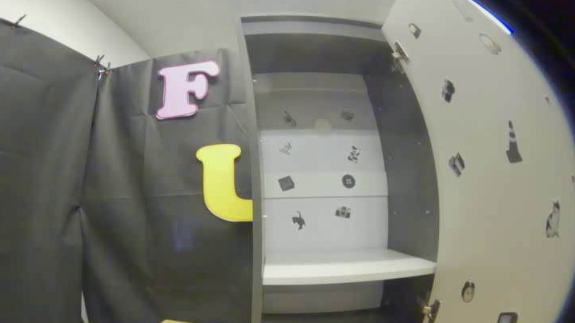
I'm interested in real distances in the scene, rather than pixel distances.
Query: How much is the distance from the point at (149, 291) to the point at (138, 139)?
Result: 76.5 centimetres.
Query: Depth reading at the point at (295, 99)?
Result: 84.8 centimetres.
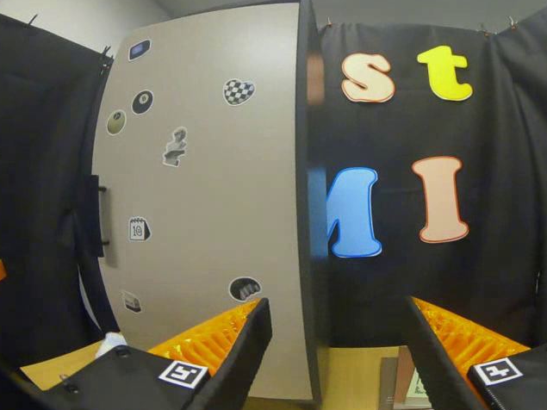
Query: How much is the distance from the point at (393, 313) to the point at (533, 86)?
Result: 97.9 centimetres.
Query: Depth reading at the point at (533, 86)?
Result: 48.8 centimetres.
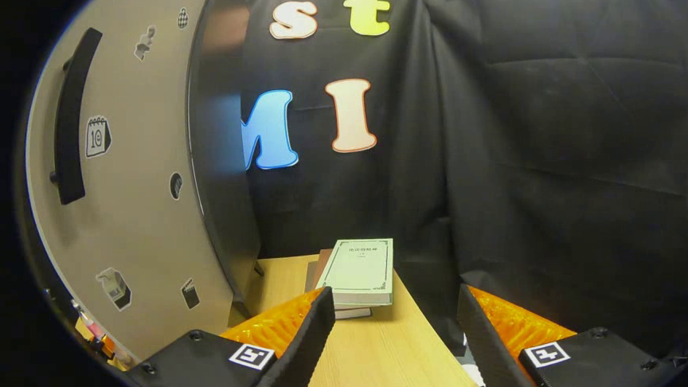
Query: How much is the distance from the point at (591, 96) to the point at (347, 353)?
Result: 84.9 centimetres.
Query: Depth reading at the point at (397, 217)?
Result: 92.2 centimetres.
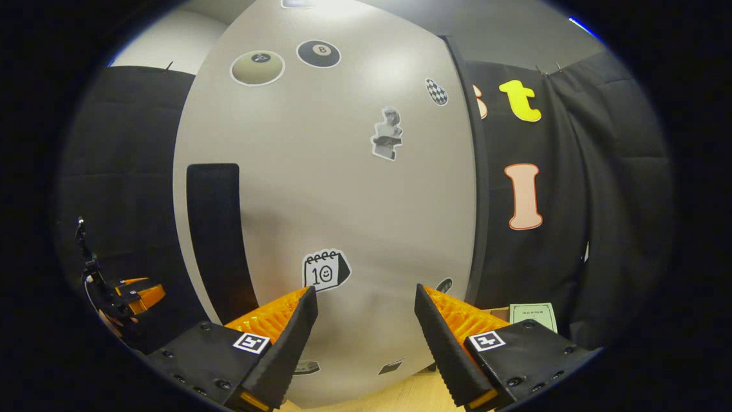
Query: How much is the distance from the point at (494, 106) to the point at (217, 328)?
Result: 106.7 centimetres.
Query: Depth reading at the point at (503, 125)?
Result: 67.8 centimetres.
